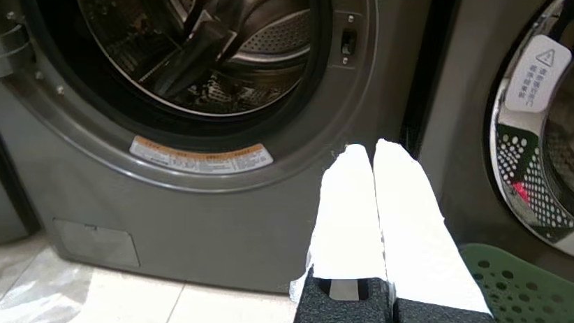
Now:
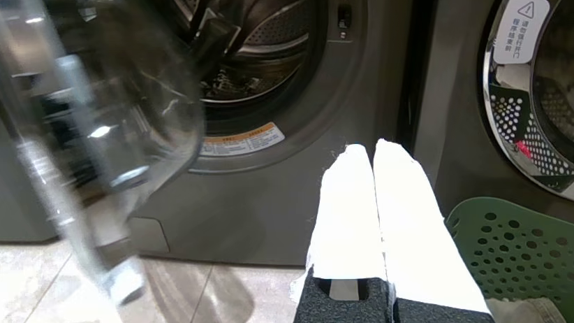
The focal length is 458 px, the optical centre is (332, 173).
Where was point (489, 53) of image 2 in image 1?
[501, 93]
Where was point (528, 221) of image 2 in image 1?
[522, 273]
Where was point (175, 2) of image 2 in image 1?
[170, 0]
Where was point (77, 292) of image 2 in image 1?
[33, 301]
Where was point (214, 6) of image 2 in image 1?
[211, 8]
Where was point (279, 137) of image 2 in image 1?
[267, 160]
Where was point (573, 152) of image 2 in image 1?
out of view
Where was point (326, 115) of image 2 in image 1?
[319, 143]
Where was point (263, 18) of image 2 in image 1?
[262, 26]
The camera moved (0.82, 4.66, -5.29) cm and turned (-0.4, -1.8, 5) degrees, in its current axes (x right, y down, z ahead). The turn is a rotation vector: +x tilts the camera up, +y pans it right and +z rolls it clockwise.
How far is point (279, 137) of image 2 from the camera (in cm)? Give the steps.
Match in image 1: (267, 160)
Lens distortion: small
With the camera's turn undone = (267, 160) rotated by (0.4, 1.8, -5) degrees = (281, 162)
Shift in y = 162 − 137 = 25 px
Pixels from centre = 162 − 173 = -11 px
Depth = (focal length × move down − pixels from centre × move ahead) ÷ shift = (458 × 4.66 − (-11) × (-5.29)) ÷ 25 = (2134.28 − 58.19) ÷ 25 = 2076.09 ÷ 25 = 83.0 cm
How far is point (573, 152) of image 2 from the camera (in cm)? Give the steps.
Match in image 1: out of view, so can't triangulate
Depth by eye ≈ 74.0 cm
